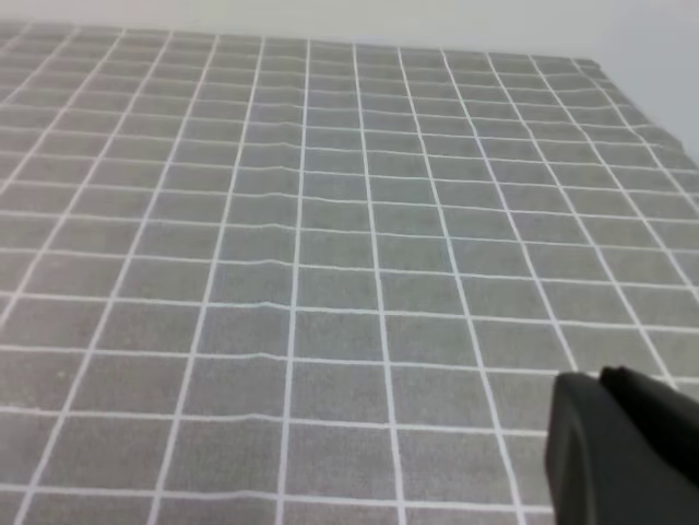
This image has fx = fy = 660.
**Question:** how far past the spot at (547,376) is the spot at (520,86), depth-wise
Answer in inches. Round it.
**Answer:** 11 in

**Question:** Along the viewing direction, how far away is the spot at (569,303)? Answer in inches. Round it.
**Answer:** 14 in

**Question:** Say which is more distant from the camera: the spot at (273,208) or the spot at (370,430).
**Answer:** the spot at (273,208)

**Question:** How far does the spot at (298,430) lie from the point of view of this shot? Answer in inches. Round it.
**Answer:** 10 in

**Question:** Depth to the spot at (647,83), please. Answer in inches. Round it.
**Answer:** 25 in

